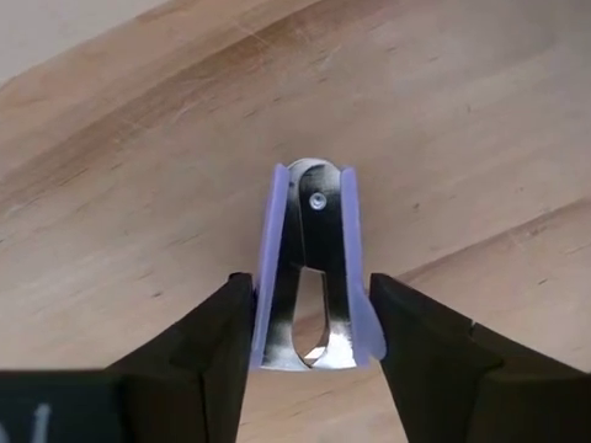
Which is farther out, point (x=208, y=369) or point (x=278, y=183)? Return JSON.
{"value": "point (x=278, y=183)"}
What's the depth to point (x=333, y=215)? I need it in cm. Return JSON.
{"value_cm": 10.0}
What's the range from the camera to point (x=142, y=373)? I need it in cm. Return JSON.
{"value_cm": 5.6}
Between point (x=278, y=183) and point (x=208, y=369), what's the distance? I need it in cm. Return JSON.
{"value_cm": 5.1}
Range to point (x=356, y=105)? I need it in cm. Return JSON.
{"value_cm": 10.3}
Give me the range from the camera to point (x=299, y=343). I need it in cm. Return JSON.
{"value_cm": 12.2}
